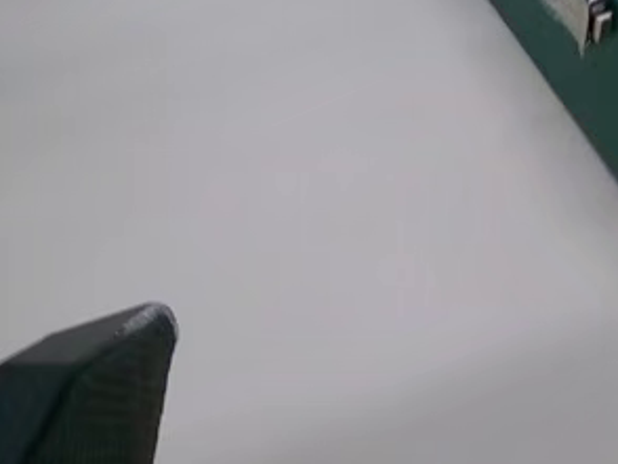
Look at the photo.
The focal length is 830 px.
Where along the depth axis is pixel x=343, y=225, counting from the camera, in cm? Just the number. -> 22.5
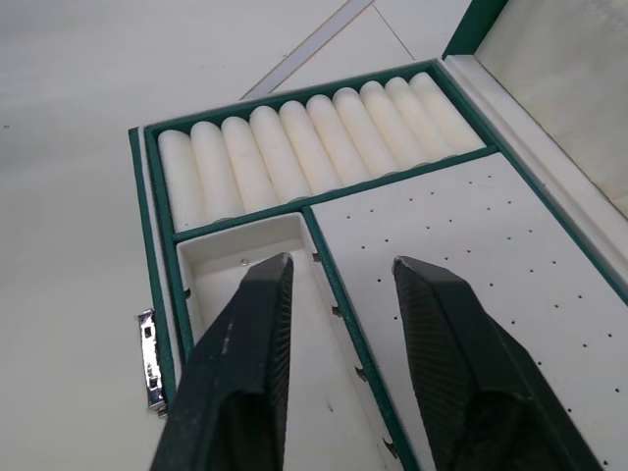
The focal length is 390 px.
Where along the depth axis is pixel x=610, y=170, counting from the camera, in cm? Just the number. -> 15.6
